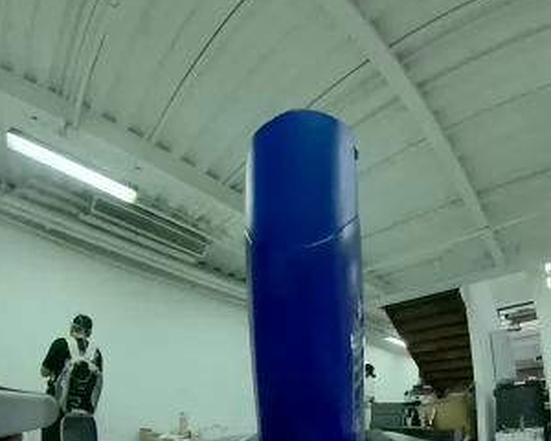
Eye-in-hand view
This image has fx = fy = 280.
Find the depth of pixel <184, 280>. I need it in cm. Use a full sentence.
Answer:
The z-distance from the camera to pixel <184, 280> is 355.9 cm.
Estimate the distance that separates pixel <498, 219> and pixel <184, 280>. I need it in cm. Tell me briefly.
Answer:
Straight-line distance, pixel <498, 219> to pixel <184, 280>: 377.9 cm.
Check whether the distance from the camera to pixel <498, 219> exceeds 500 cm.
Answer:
No
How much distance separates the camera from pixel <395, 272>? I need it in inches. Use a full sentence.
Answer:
The distance between the lens and pixel <395, 272> is 140.3 in.
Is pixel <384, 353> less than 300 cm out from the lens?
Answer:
No
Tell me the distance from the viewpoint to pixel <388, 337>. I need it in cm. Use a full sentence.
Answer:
Pixel <388, 337> has a depth from the camera of 503.9 cm.
